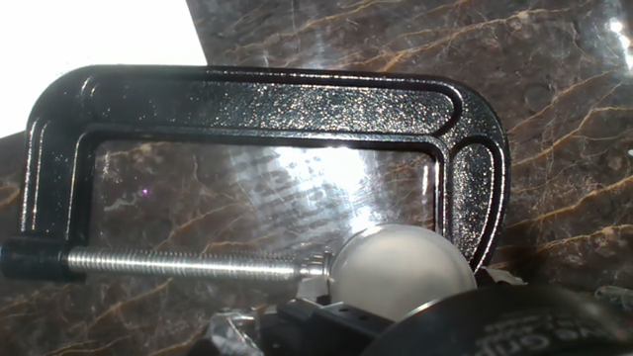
[INFO] the pale round lid at pixel <396, 261> distance to camera: 7.9 in
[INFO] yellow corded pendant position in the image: Not in this picture
